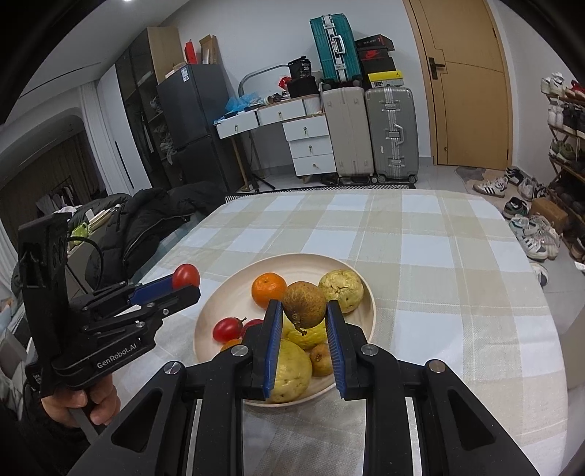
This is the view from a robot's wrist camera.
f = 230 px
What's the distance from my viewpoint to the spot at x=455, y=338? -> 180 mm or so.
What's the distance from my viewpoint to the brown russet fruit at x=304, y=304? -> 119 mm or so.
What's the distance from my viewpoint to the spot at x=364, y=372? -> 71 mm or so.
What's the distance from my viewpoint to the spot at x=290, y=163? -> 2171 mm or so.
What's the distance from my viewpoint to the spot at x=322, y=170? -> 1801 mm or so.
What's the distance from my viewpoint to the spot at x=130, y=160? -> 2305 mm or so.
